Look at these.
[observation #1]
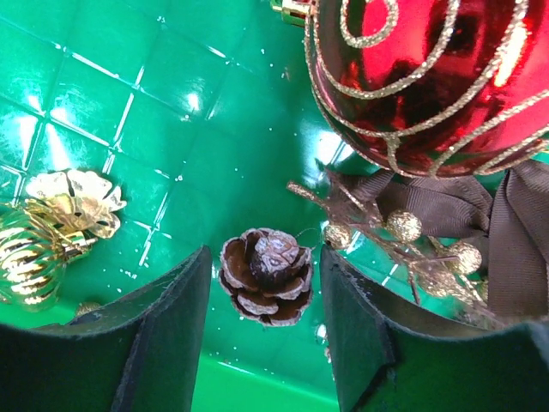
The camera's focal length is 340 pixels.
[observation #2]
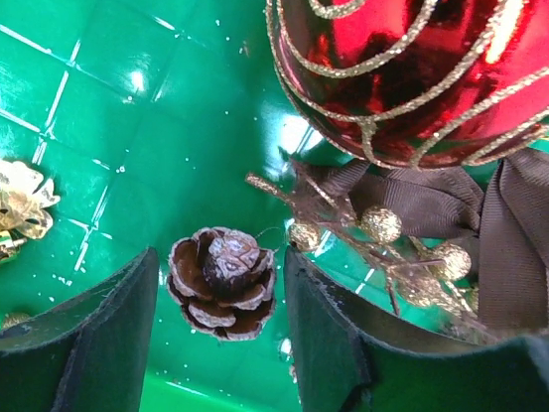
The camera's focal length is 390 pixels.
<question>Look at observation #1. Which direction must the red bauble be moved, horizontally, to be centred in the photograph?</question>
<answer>left</answer>
